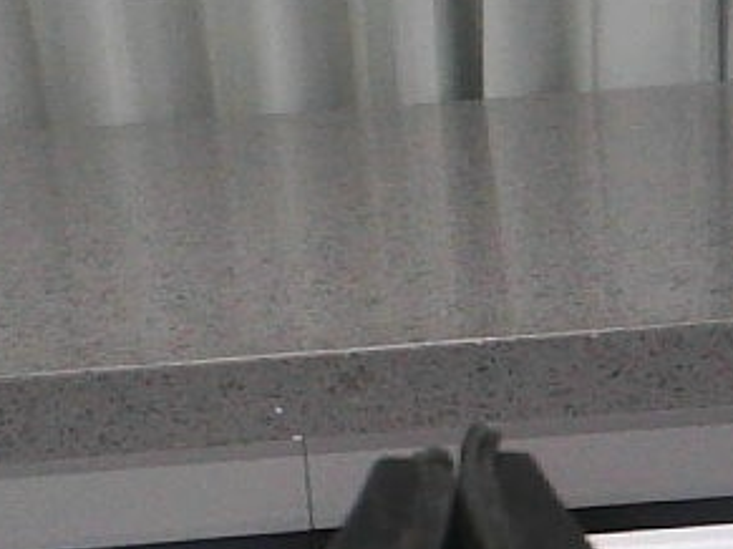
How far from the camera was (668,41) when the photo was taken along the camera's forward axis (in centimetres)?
109.5

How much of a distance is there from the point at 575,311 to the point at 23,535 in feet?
0.854

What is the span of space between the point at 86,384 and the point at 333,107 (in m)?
0.662

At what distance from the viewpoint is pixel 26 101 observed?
116.6 cm

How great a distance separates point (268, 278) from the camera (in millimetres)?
631

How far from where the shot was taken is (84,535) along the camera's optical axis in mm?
556

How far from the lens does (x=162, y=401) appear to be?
0.528 m

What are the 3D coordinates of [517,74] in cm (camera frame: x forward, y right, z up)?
(111.8, 13.8, 18.3)

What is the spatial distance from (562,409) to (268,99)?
0.679m

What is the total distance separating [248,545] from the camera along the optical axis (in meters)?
0.564

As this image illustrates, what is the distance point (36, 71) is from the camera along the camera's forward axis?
1.163m

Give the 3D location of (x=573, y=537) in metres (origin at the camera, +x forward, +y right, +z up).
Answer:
(0.101, 0.017, -0.022)

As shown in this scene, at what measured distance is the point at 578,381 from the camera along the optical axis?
20.27 inches

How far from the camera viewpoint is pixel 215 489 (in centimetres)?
54.8

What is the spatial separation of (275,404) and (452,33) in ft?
2.159

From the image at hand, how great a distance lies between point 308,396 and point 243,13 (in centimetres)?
66.7

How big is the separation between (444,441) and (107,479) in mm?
145

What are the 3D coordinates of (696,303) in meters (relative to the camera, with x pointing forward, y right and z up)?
(0.526, 0.143, -0.013)
